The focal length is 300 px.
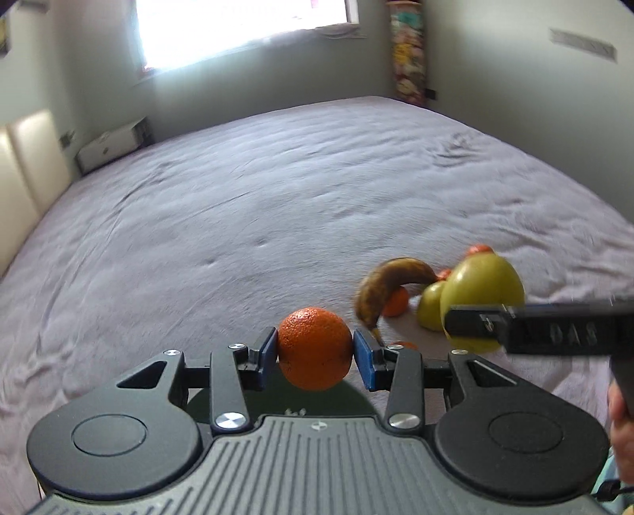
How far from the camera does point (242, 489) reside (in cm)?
4.1

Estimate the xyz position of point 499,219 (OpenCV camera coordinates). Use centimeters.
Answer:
(36.3, -9.0, 50.9)

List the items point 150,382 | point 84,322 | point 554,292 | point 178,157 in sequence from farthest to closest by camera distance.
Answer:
1. point 178,157
2. point 84,322
3. point 554,292
4. point 150,382

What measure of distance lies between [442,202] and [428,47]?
220.1cm

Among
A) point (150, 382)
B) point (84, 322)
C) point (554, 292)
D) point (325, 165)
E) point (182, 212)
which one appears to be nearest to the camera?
point (150, 382)

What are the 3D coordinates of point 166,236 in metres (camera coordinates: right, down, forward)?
(-0.348, -0.065, 0.614)

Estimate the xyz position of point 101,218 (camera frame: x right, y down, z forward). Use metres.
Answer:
(-0.715, -0.153, 0.774)

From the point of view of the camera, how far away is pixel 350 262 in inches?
18.60

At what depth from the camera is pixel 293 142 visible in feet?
3.159

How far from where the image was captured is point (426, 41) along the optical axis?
1821 mm

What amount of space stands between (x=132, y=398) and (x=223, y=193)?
0.733m

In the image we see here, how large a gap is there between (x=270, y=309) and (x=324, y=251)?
0.467 feet

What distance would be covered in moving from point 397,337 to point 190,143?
1.276 metres

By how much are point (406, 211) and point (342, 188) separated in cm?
17.0

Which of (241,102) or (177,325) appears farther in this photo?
(241,102)

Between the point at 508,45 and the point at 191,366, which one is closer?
the point at 191,366

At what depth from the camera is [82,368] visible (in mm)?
351

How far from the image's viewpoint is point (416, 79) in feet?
6.677

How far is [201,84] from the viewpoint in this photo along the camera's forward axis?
69.55 inches

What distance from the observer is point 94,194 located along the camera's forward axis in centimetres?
97.4

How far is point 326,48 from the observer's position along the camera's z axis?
1860 millimetres

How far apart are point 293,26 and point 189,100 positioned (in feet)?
3.252
